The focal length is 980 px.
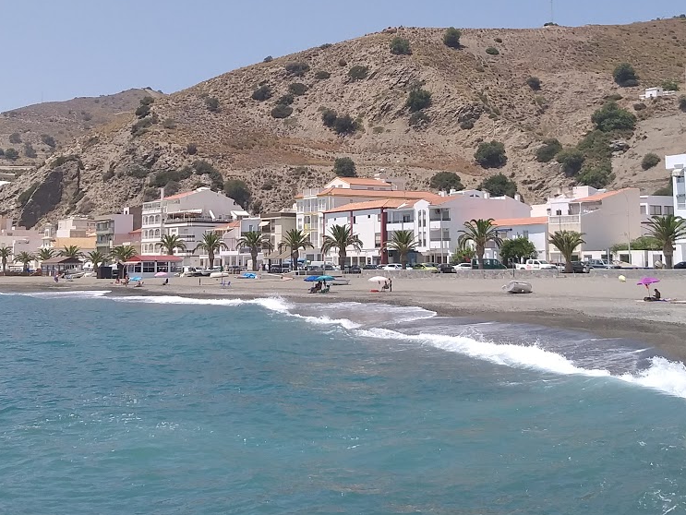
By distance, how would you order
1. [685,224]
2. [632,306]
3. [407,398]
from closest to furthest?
[407,398] → [632,306] → [685,224]

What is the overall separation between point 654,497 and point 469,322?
28.4 meters

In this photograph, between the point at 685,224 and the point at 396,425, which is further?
the point at 685,224

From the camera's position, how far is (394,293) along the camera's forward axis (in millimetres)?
64290

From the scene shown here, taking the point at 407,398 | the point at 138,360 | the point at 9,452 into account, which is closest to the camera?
the point at 9,452

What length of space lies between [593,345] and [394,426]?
12.4 meters

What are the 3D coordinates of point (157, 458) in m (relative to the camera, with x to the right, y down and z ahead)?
(-3.27, 3.51, 17.85)

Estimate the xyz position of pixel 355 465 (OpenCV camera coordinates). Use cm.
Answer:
(20, 337, 1651)

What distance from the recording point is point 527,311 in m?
43.9

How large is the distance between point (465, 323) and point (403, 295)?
1967 centimetres

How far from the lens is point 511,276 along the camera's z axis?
6964 centimetres

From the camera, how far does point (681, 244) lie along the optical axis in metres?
74.4

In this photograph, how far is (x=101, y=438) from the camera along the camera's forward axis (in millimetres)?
19862

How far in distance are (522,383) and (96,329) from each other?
31790 mm

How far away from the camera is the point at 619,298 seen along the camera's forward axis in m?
46.6

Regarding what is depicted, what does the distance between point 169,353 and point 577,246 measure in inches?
1697

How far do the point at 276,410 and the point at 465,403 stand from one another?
427cm

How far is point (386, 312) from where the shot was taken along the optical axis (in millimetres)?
51565

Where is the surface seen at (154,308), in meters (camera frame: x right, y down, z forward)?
(-12.62, 3.34, 66.70)

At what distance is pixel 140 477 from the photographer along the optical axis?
16.4 metres

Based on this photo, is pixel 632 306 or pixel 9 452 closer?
pixel 9 452

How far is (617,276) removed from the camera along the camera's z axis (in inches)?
2441

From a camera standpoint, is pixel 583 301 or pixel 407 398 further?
pixel 583 301
